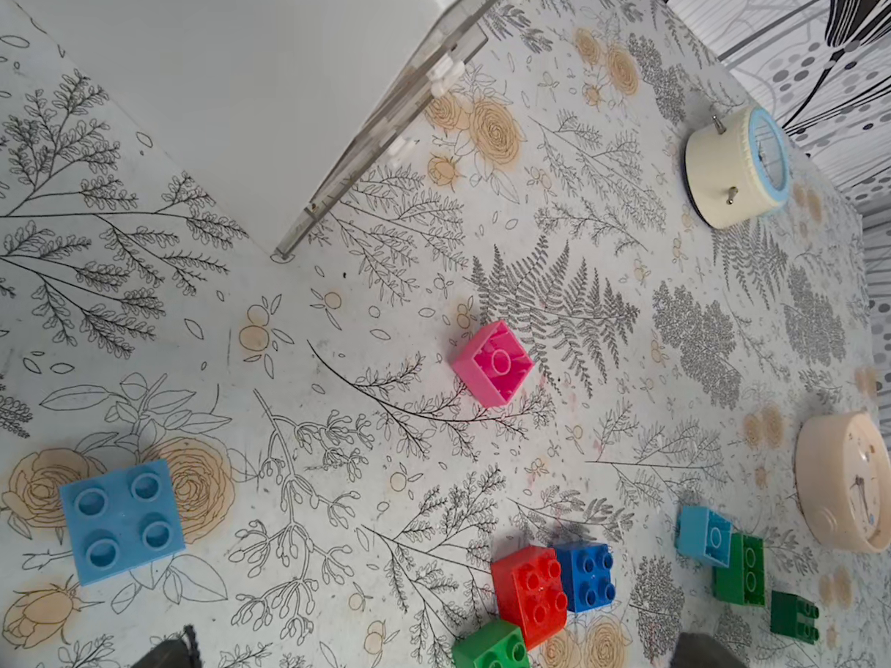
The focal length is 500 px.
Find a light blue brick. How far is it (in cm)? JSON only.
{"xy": [122, 521], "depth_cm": 16.8}
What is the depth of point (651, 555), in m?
0.34
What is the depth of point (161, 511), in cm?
17.5
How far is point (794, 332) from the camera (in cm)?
51.6
